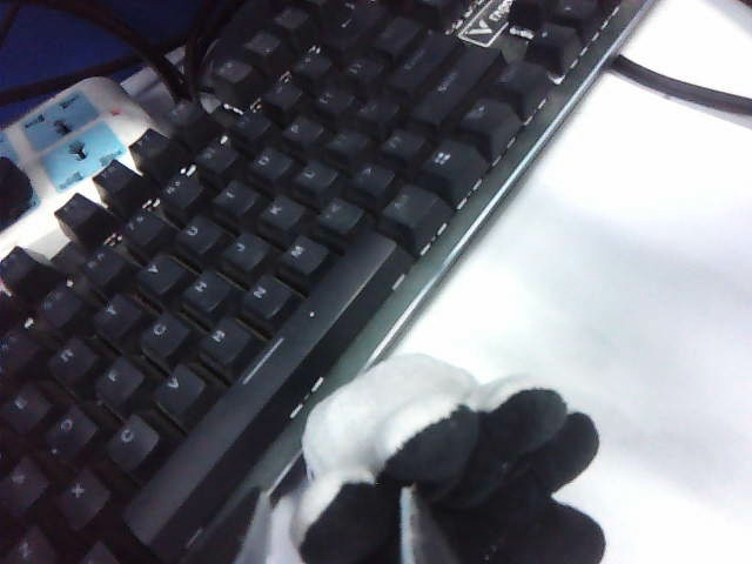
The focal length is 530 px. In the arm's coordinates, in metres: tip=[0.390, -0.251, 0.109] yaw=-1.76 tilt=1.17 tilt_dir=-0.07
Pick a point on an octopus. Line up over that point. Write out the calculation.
Octopus: at (447, 471)
Going straight down, the gripper lands at: (359, 520)
Error right in the image ≈ 0.017 m
Error up in the image ≈ 0.010 m
Image right, in the arm's axes = (cos(yaw), sin(yaw)) = (cos(-1.76), sin(-1.76)) = (-0.188, -0.982)
Image up, in the arm's axes = (-sin(yaw), cos(yaw)) = (0.982, -0.188)
Move = error right · image right + error up · image up = 0.017 · (-0.188, -0.982) + 0.010 · (0.982, -0.188) = (0.007, -0.019) m
Goal = tip + move = (0.390, -0.251) + (0.007, -0.019) = (0.397, -0.270) m
Distance to move = √(0.007² + (-0.019)²) = 0.02025 m
Lined up before the move (within 0.02 m)? 0.02025 ≥ 0.02, so no
